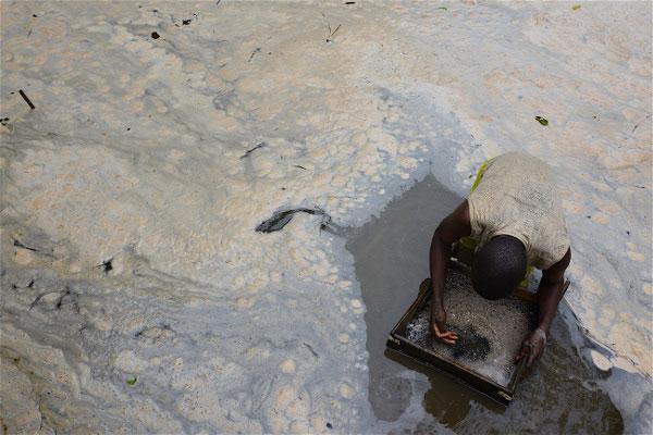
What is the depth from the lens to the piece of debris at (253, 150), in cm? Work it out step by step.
Edge pixels: (240, 157), (266, 142)
True span parallel to the image plane: about 16.3 cm
Span in pixels = sqrt((266 - 240)^2 + (157 - 142)^2) = 30 px
Focal length: about 530 px
Depth = focal length * true span / span in pixels = 530 * 16.3 / 30 = 288.0 cm
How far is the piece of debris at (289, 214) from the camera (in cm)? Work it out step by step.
Edge pixels: (254, 229), (330, 217)
True span parallel to the image plane: about 36.3 cm
Span in pixels = sqrt((330 - 254)^2 + (229 - 217)^2) = 77 px
Depth = focal length * true span / span in pixels = 530 * 36.3 / 77 = 249.9 cm
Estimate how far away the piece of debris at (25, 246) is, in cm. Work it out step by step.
Edge pixels: (13, 239), (39, 251)
True span parallel to the image plane: about 12.7 cm
Span in pixels = sqrt((39 - 13)^2 + (251 - 239)^2) = 29 px
Depth = focal length * true span / span in pixels = 530 * 12.7 / 29 = 232.1 cm
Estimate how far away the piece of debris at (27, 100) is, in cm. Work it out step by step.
Edge pixels: (19, 89), (34, 109)
True span parallel to the image plane: about 14.3 cm
Span in pixels = sqrt((34 - 19)^2 + (109 - 89)^2) = 25 px
Depth = focal length * true span / span in pixels = 530 * 14.3 / 25 = 303.2 cm
